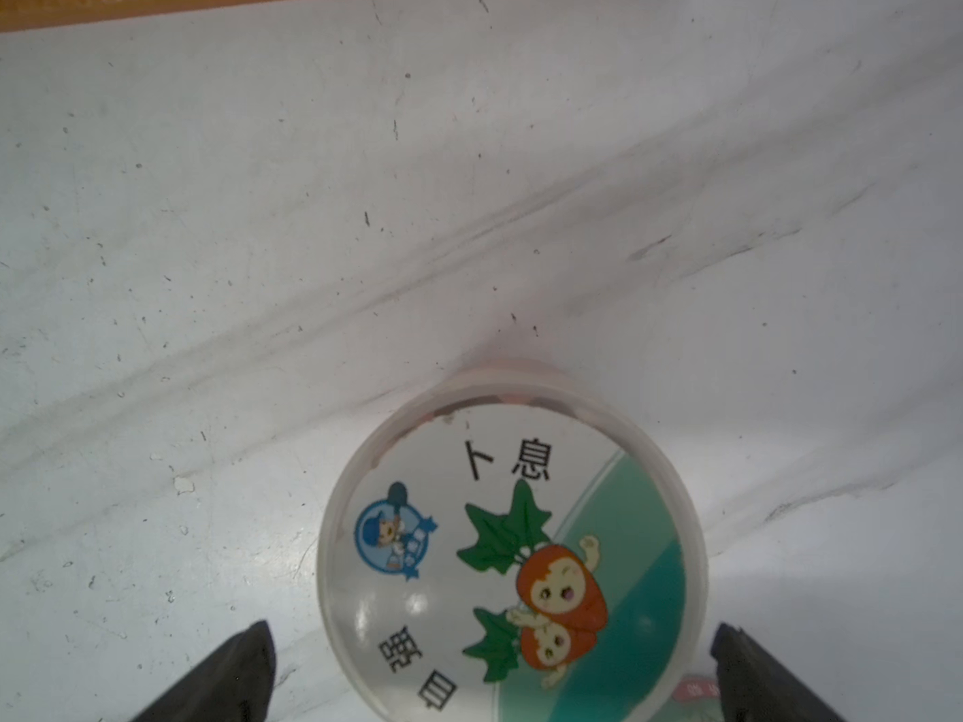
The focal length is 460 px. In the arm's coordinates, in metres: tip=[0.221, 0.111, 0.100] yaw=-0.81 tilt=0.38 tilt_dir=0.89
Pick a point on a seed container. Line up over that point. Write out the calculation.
Seed container: pixel (514, 575)
Where the gripper would land: (493, 650)
Offset right in the image ≈ 0.004 m
Offset up in the image ≈ 0.016 m
Image right, in the arm's axes = (cos(yaw), sin(yaw)) = (cos(-0.81), sin(-0.81)) = (0.689, -0.724)
Image up, in the arm's axes = (-sin(yaw), cos(yaw)) = (0.724, 0.689)
Move = offset right · image right + offset up · image up = 0.004 · (0.689, -0.724) + 0.016 · (0.724, 0.689) = (0.014, 0.008) m
Goal = tip + move = (0.221, 0.111) + (0.014, 0.008) = (0.235, 0.119) m
Distance to move = √(0.014² + 0.008²) = 0.016 m
Lined up before the move (within 0.02 m)? 0.016 < 0.02, so yes
